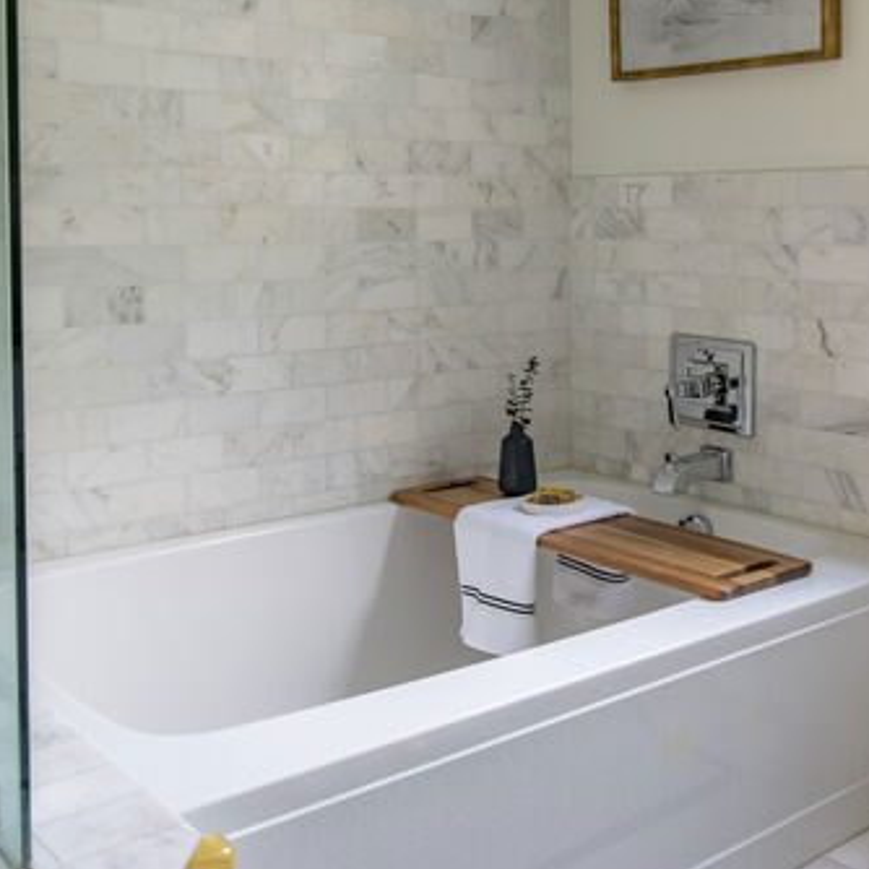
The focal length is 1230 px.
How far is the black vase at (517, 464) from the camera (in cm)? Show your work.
Opposite edges: (517, 421), (517, 498)
Real size: about 20.0 cm
Apparent size = 498 - 421 = 77 px
Depth = focal length * real size / apparent size = 1230 * 20.0 / 77 = 319.5 cm
